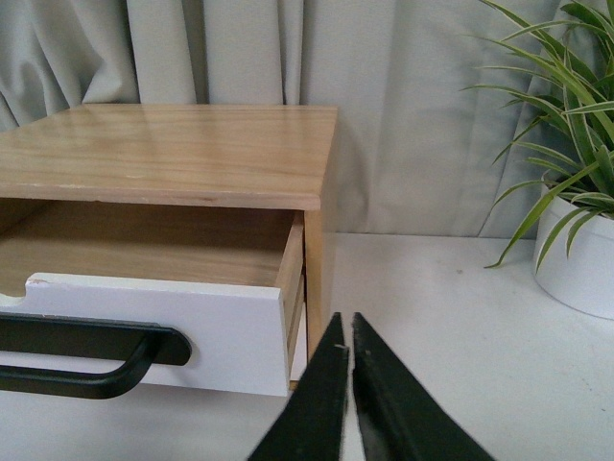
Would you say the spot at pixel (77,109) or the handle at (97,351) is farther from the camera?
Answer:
the spot at pixel (77,109)
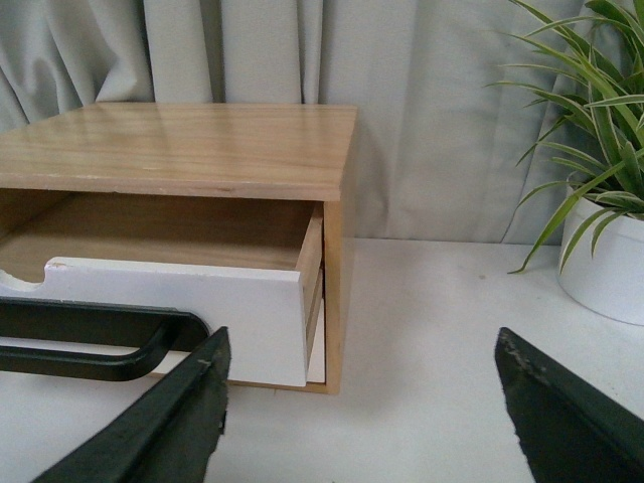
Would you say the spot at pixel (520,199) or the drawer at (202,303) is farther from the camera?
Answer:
the spot at pixel (520,199)
